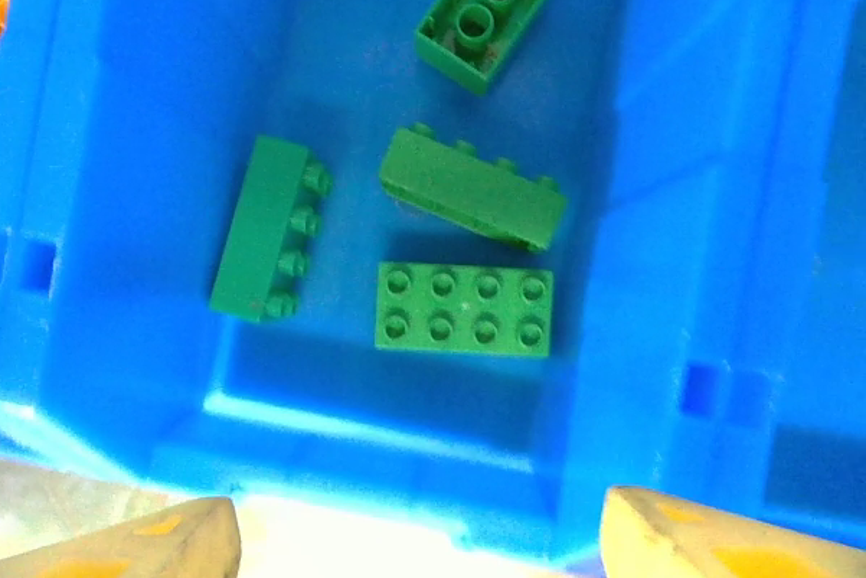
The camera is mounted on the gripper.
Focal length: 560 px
How far should I advance the hand so its fingertips are level with the containers at (75, 169)? (in cm)
5.0
by how far is the containers at (75, 169) above or below the gripper axis in the wrist cam image
(in cm)
up: 4.8
Say whether the arm needs to shift left or right to align with the containers at (75, 169).
left
